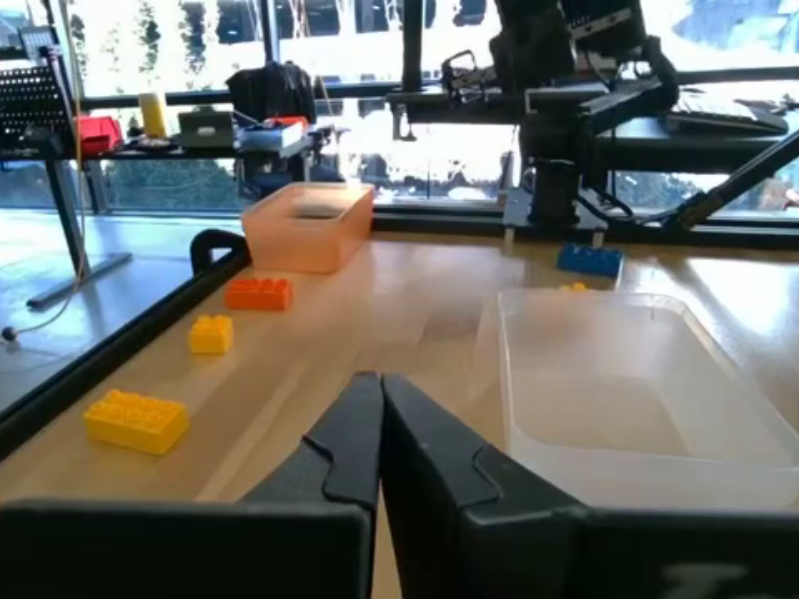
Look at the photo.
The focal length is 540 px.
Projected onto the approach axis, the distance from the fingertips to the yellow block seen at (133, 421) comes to 21.8cm.
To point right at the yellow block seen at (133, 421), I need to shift 14.3cm left and 14.2cm down.
